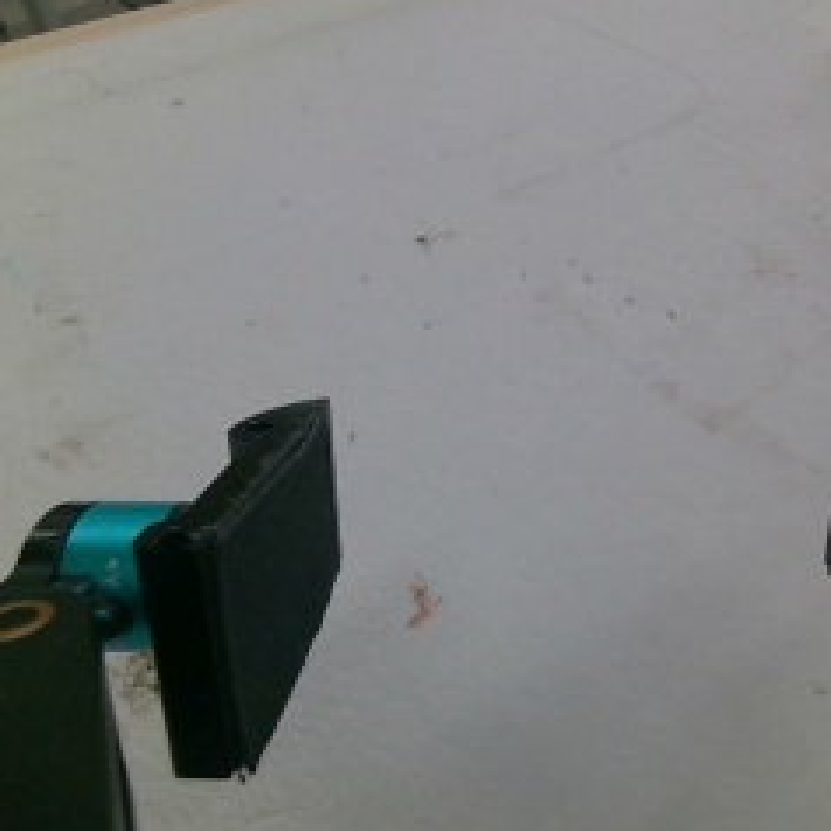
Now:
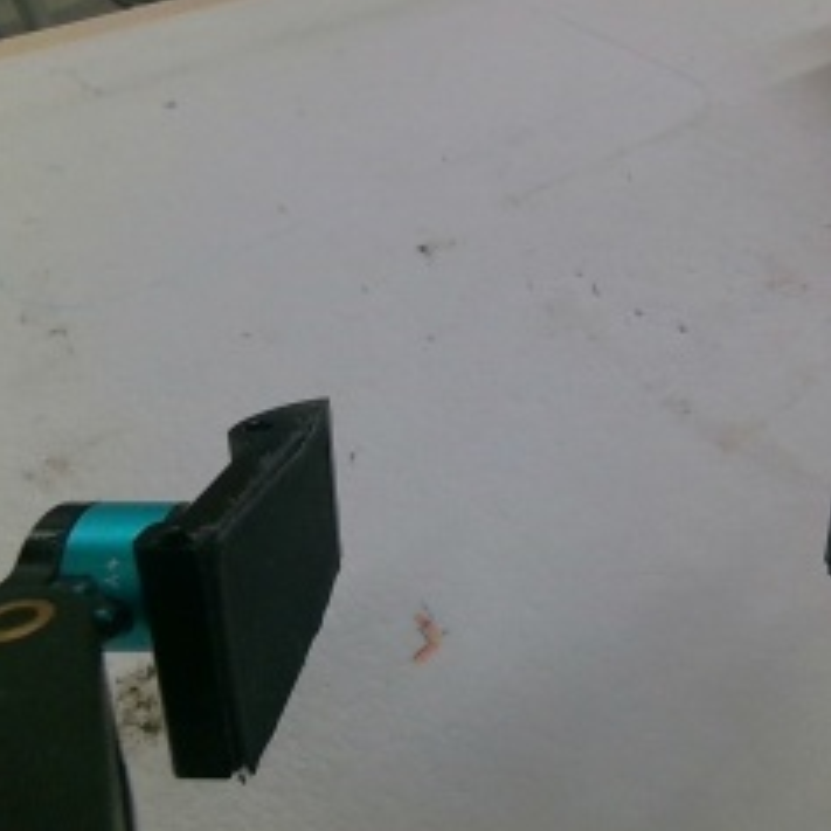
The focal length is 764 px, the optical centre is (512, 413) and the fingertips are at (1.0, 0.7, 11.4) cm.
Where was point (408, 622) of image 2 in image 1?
[403, 591]
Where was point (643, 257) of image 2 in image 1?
[634, 247]
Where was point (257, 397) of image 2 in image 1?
[262, 381]
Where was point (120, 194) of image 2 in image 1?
[130, 189]
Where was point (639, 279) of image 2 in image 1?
[630, 268]
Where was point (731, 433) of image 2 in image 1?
[716, 414]
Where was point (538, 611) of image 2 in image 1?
[528, 581]
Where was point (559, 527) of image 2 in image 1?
[549, 503]
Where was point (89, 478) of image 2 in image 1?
[101, 458]
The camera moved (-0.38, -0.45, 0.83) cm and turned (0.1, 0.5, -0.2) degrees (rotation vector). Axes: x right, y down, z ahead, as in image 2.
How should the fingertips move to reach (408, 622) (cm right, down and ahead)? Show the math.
Match in image 1: (403, 591)
Lens distortion: small
Without the rotation = (403, 591) rotated by (-0.1, -0.5, 0.2) degrees = (396, 592)
Parallax in y = 592 - 622 = -30 px
Pixels from centre = 592 - 413 = 179 px
Depth = (focal length × move down - pixels from centre × move ahead) / parallax = (764 × (-0.45) - 179 × 0.83) / (-30) = (-343.8 - 148.57) / (-30) = -492.37 / (-30) = 16.4 cm
Right of the camera = (x - centre x) × depth / focal length = (408 - 512) × 16.4 / 764 = -2.2 cm
Down from the camera = (y - centre y) × depth / focal length = (622 - 413) × 16.4 / 764 = 4.5 cm
Offset = (right, down, depth) - fingertips = (-2.2, 4.5, 16.4) - (1.0, 0.7, 11.4) = (-3.2, 3.8, 5.0) cm
Is that point where the fingertips would close? no
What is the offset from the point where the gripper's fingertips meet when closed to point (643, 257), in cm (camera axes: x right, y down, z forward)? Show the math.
Match in image 1: (634, 247)
Lens distortion: small
Without the rotation = (634, 247) rotated by (-0.1, -0.5, 0.2) degrees = (628, 249)
Parallax in x = 628 - 643 = -15 px
Pixels from centre = 628 - 512 = 116 px
Depth = (focal length × move right - pixels from centre × move ahead) / parallax = (764 × (-0.38) - 116 × 0.83) / (-15) = (-290.32 - 96.28) / (-15) = -386.6 / (-15) = 25.8 cm
Right of the camera = (x - centre x) × depth / focal length = (643 - 512) × 25.8 / 764 = 4.4 cm
Down from the camera = (y - centre y) × depth / focal length = (257 - 413) × 25.8 / 764 = -5.3 cm
Offset = (right, down, depth) - fingertips = (4.4, -5.3, 25.8) - (1.0, 0.7, 11.4) = (3.4, -6.0, 14.4) cm
Is that point where the fingertips would close? no
